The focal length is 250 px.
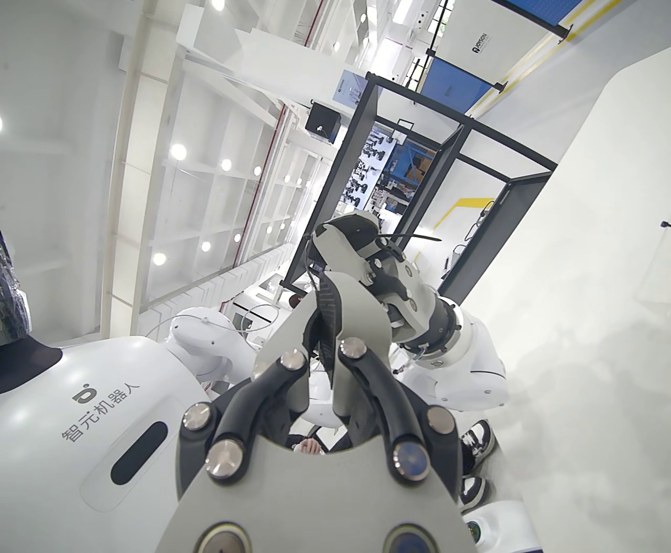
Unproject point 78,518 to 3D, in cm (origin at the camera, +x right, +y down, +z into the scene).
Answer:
(-20.9, 20.5, 18.0)

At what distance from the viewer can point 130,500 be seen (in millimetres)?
214

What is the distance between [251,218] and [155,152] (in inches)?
86.54

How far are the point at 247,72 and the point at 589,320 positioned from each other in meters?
4.077

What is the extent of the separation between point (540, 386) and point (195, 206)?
4.034 m

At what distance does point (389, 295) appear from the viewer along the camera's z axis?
0.709 ft

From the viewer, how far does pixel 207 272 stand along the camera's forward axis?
4380 millimetres

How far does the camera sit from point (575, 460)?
22.5cm

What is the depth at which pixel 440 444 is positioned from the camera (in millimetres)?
63

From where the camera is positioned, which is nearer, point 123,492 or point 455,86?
point 123,492

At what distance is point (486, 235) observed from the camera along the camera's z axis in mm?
1042

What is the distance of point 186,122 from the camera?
9.460 ft

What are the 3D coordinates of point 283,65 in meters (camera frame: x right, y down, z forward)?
(-0.599, -2.641, 3.096)

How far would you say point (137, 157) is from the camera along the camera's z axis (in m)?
2.455

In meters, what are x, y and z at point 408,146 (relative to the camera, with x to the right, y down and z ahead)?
(1.124, -1.804, 3.587)

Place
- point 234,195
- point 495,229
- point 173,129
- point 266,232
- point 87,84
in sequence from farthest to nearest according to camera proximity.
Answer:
point 266,232 → point 234,195 → point 173,129 → point 87,84 → point 495,229

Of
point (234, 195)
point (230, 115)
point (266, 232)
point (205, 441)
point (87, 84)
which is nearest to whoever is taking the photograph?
point (205, 441)

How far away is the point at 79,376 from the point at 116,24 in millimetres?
3389

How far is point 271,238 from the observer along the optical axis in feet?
17.845

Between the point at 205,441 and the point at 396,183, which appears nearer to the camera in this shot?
the point at 205,441

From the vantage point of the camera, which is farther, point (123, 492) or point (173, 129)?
point (173, 129)

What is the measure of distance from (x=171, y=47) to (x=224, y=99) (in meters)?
1.002

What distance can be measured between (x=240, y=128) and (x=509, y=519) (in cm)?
455.6
